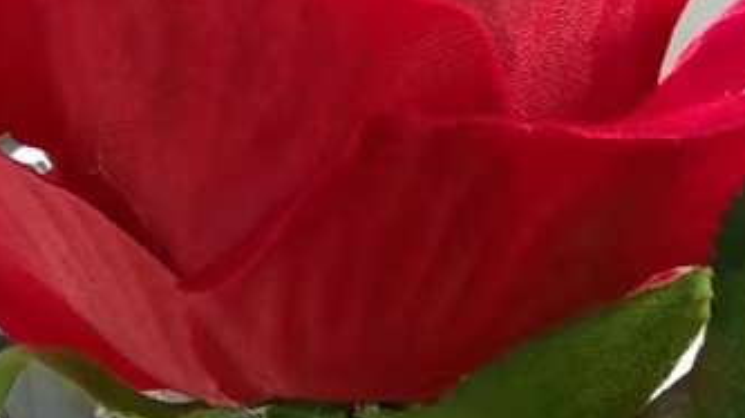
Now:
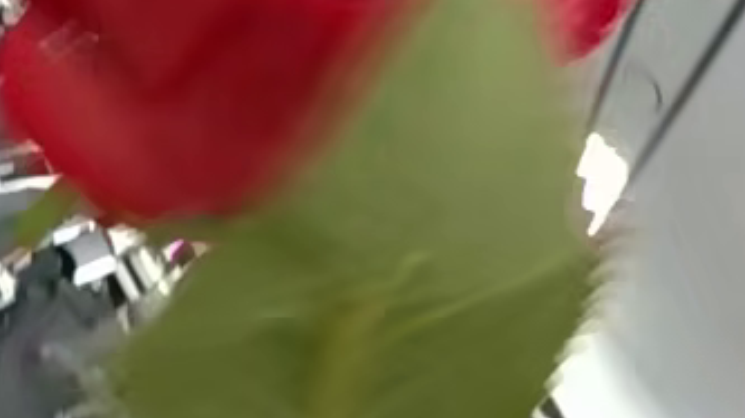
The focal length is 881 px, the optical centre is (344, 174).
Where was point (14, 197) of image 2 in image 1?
hidden
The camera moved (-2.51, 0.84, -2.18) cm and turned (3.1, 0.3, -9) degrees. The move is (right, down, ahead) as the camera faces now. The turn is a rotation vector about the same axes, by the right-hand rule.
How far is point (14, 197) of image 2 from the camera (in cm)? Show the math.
Match in image 1: hidden, so can't triangulate
Depth by eye ≈ 199.7 cm
